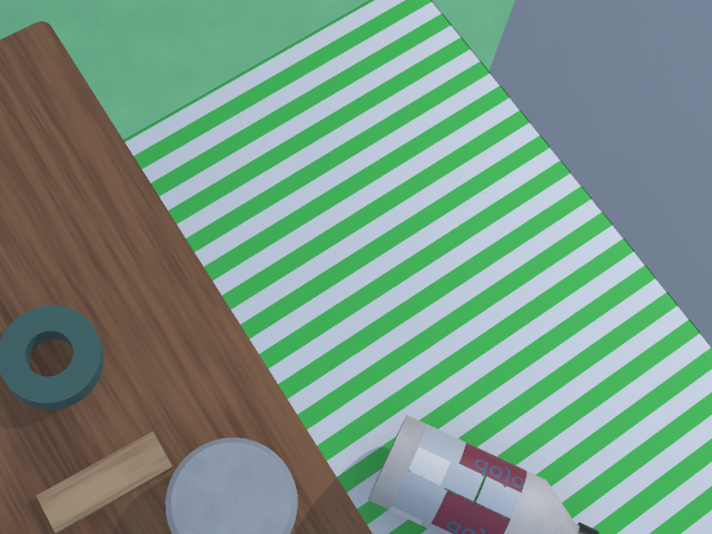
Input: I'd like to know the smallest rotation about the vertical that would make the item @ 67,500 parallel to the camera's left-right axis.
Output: 31 degrees
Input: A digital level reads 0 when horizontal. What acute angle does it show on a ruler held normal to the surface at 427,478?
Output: 74 degrees
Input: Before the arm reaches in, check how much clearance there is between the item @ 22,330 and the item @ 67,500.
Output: 0.044 metres
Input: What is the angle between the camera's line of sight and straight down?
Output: 21 degrees
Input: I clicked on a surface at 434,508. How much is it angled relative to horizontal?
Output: 47 degrees
